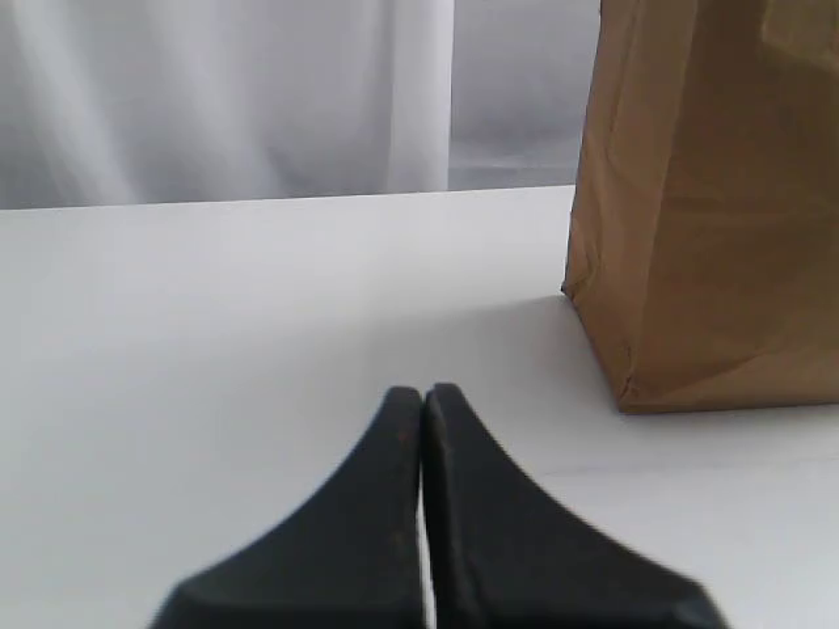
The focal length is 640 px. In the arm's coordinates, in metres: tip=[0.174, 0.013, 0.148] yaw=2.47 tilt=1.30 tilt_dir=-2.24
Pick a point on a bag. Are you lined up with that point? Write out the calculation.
Bag: at (703, 271)
Where the gripper would land if lowered vertically: below the image
Error right in the image ≈ 0.140 m
Error up in the image ≈ 0.188 m
Image right, in the arm's axes = (cos(yaw), sin(yaw)) = (cos(2.47), sin(2.47)) = (-0.783, 0.622)
Image up, in the arm's axes = (-sin(yaw), cos(yaw)) = (-0.622, -0.783)
Move = error right × image right + error up × image up = 0.140 × (-0.783, 0.622) + 0.188 × (-0.622, -0.783) = (-0.227, -0.060) m
Target = tip + move = (0.174, 0.013) + (-0.227, -0.060) = (-0.053, -0.047) m
Distance to move = √((-0.227)² + (-0.060)²) = 0.235 m
Lined up (within 0.02 m)? 0.235 ≥ 0.02, so no
